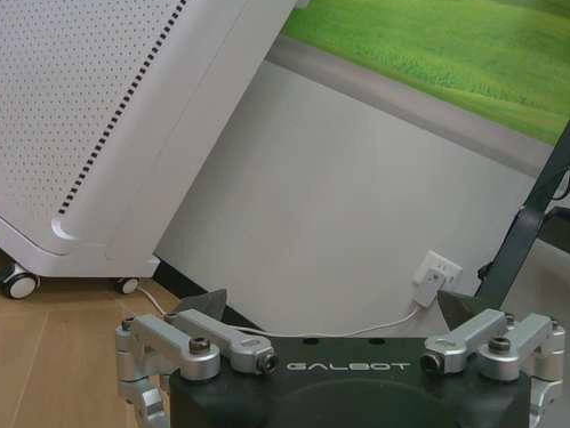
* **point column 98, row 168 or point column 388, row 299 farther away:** Point column 388, row 299.
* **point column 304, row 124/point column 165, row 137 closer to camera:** Point column 165, row 137.
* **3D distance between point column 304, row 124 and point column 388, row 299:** 50.1 cm.
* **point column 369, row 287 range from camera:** 107.5 cm.
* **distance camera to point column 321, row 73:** 119.3 cm.
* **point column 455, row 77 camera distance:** 107.3 cm.
